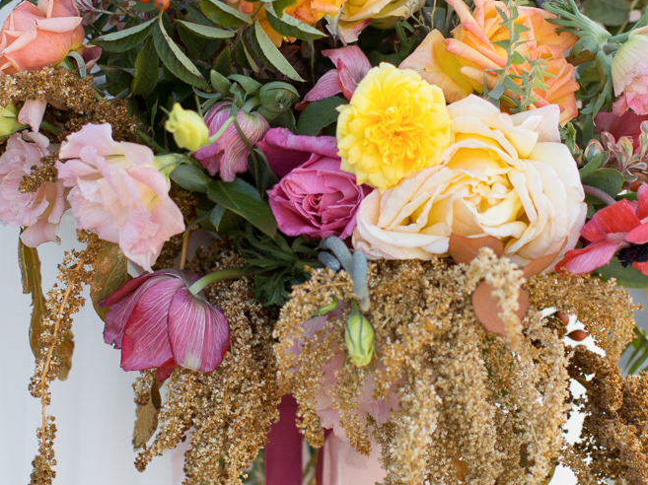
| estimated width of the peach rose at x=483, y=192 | 10.4 cm. |
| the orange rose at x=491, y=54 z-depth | 78.1 cm. |
